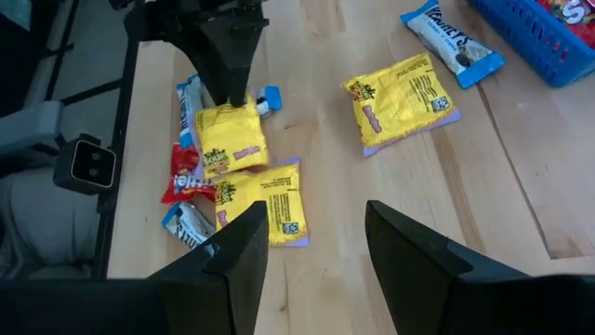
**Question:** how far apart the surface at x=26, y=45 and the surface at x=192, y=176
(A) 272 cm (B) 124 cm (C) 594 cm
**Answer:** (A) 272 cm

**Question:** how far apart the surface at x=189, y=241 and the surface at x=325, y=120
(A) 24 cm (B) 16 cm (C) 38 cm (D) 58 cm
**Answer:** (B) 16 cm

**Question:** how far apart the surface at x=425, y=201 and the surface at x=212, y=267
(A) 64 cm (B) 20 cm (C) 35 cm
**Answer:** (B) 20 cm

